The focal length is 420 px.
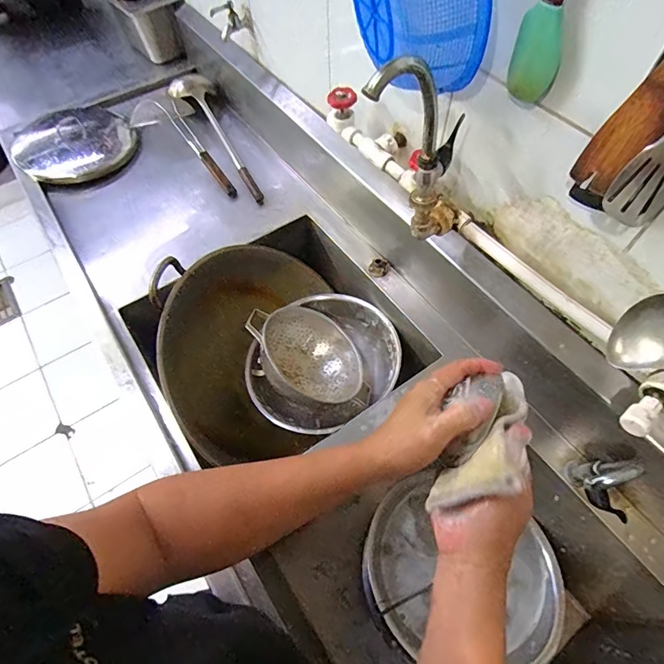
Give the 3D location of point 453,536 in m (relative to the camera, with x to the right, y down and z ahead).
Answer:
(0.107, 0.180, 0.374)

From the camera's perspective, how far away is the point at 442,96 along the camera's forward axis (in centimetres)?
58.8

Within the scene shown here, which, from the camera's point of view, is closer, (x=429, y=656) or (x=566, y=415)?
(x=429, y=656)

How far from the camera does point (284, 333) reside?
958 mm

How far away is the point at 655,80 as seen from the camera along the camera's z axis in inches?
13.58

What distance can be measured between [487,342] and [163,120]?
3.310 feet

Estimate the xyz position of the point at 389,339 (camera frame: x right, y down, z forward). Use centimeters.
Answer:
(12.3, 1.6, 91.5)

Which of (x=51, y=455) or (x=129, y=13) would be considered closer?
(x=129, y=13)

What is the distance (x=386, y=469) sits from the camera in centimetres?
39.4

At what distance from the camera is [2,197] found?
2.262 metres

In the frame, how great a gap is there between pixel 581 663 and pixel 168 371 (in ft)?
3.003

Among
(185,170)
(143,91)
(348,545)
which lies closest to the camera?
(348,545)

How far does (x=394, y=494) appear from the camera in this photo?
2.628 ft

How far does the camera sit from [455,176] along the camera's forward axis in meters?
0.662

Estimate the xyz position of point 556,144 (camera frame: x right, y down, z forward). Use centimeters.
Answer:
(26.1, -21.8, 49.4)

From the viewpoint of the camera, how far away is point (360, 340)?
0.976 m

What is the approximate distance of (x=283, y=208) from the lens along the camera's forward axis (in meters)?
1.002

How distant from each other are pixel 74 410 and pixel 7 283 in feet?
2.989

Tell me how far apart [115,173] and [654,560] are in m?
1.370

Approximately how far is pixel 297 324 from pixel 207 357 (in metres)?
0.218

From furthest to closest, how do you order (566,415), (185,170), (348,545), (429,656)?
(185,170)
(348,545)
(566,415)
(429,656)

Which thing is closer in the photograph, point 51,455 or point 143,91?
point 143,91

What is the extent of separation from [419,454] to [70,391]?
1635 mm
